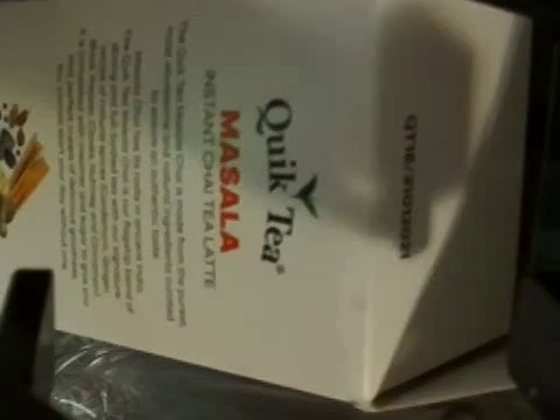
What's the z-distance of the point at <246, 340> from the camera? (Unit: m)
0.204m
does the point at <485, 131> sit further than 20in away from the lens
No
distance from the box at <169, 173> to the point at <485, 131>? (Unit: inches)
3.0in
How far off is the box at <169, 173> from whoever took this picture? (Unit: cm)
21.0cm
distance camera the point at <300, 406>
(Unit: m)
0.241m
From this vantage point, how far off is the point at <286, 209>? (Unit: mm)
194mm
